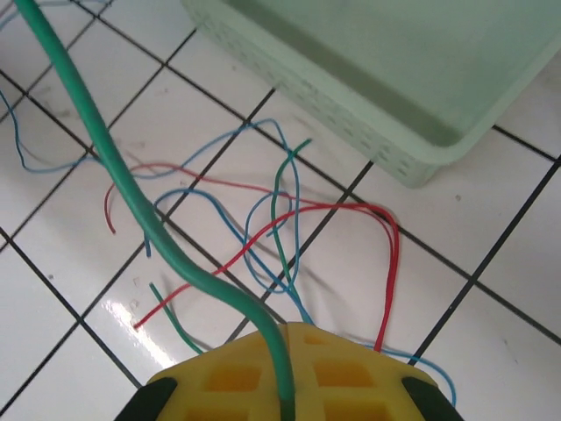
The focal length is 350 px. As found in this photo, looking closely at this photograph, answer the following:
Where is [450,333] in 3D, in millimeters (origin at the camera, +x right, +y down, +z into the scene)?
(108, 76, 218)

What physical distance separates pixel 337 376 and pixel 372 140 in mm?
172

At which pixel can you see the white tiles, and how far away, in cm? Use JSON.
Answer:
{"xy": [70, 351], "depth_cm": 25.6}

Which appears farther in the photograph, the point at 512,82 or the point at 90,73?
the point at 90,73

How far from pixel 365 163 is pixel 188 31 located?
201mm

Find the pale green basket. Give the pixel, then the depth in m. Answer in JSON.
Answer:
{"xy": [307, 101], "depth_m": 0.245}

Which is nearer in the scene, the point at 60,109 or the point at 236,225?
the point at 236,225

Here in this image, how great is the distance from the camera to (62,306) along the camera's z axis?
0.266 metres

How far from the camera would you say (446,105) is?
25.1 centimetres

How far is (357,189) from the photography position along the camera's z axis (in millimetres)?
250

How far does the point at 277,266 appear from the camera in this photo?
9.69 inches

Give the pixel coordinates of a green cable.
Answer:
(131, 202)

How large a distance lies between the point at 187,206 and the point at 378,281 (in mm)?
152

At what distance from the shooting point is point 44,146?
306mm

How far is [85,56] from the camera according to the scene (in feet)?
1.061

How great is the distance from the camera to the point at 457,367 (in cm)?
21.3

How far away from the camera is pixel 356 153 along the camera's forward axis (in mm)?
256

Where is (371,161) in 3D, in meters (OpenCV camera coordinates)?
(0.066, -0.038, 0.253)

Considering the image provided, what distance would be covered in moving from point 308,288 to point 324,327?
0.028 metres

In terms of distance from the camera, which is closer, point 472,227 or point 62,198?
point 472,227
